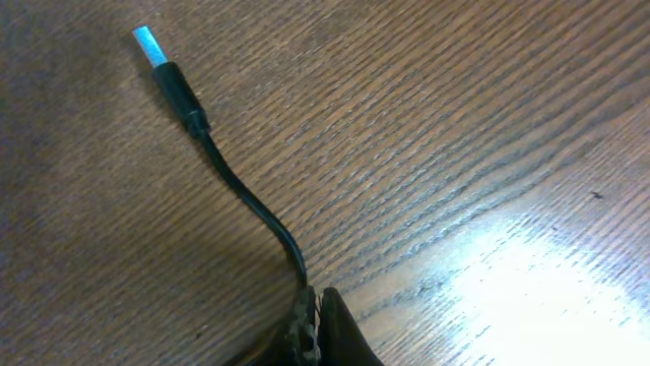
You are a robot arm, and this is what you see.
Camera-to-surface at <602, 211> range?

approximately 115 millimetres

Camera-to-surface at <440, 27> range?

approximately 114 millimetres

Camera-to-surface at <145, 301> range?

approximately 102 millimetres

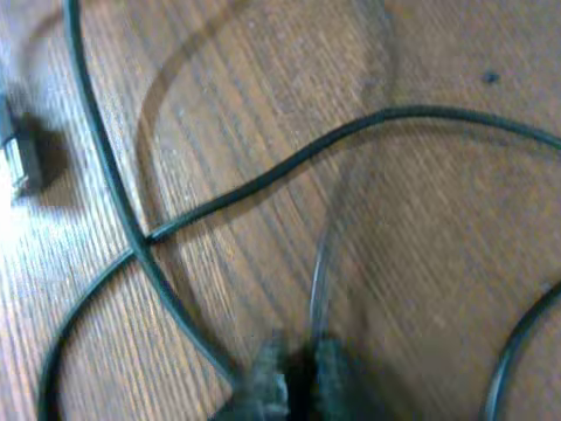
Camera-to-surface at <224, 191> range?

approximately 115 millimetres

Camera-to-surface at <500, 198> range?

approximately 111 millimetres

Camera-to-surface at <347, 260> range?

approximately 108 millimetres

